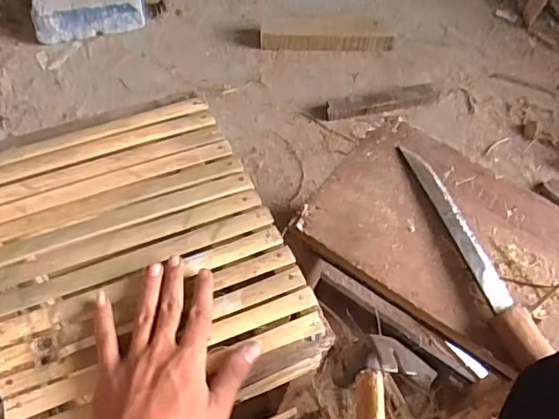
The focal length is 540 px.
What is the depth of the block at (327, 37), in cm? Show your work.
Edges: (259, 36), (395, 36)
True size ≈ 26.8 cm
Size in the image = 395 − 259 = 136 px
Distance from the camera = focal length × true size / size in the image = 540 × 26.8 / 136 = 106.4 cm
